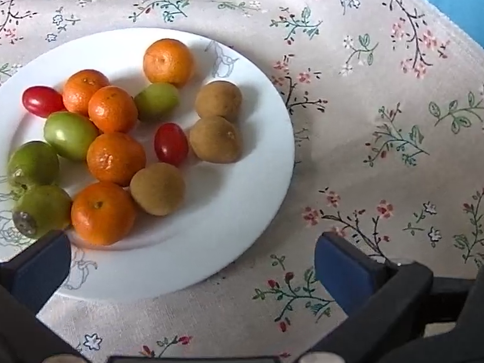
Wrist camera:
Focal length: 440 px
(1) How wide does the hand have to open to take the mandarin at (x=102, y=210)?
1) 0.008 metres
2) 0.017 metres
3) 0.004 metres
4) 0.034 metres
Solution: 4
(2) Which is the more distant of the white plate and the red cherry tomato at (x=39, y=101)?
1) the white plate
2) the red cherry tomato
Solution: 2
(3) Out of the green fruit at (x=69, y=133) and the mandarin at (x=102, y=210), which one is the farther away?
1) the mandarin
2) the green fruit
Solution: 2
